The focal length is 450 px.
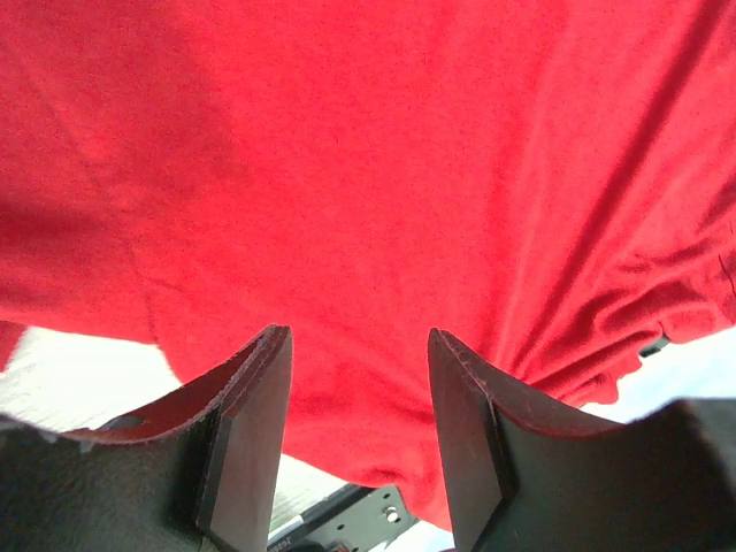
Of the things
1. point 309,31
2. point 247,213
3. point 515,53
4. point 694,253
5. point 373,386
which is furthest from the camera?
point 694,253

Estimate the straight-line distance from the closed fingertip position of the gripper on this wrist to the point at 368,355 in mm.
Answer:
125

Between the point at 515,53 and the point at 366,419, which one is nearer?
the point at 515,53

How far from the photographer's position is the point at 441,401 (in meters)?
0.124

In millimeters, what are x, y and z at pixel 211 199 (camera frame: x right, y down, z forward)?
(-66, -33, 187)

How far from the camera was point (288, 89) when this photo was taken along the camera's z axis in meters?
0.182

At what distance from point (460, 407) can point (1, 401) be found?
0.196 m

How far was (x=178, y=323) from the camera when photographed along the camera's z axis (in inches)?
8.13

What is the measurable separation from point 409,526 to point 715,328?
337mm

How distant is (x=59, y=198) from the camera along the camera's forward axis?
160mm

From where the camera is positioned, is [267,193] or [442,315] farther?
[442,315]

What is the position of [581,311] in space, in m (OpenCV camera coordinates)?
(0.169, 0.026, 0.358)

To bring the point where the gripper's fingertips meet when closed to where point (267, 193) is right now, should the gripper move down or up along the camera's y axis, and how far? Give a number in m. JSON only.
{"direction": "up", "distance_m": 0.055}

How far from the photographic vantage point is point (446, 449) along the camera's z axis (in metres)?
0.117

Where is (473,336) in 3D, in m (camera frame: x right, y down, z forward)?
(0.071, 0.040, 0.310)

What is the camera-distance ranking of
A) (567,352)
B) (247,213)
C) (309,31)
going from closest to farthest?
1. (309,31)
2. (247,213)
3. (567,352)

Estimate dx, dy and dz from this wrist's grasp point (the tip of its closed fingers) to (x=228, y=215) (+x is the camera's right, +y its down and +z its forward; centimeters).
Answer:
(-5.7, -4.5, 4.4)

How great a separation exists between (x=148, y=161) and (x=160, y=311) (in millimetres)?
67

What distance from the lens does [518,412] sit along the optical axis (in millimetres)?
77

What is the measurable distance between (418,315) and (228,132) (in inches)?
6.02

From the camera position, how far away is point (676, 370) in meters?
0.524

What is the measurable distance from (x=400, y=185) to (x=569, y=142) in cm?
11.8

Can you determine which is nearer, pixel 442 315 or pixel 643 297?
pixel 442 315

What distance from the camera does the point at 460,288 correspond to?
0.283 metres

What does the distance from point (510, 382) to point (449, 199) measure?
166 millimetres

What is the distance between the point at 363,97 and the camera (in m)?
0.199

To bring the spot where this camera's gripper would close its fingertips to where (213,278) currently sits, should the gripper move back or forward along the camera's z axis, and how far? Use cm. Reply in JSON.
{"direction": "forward", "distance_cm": 5.4}
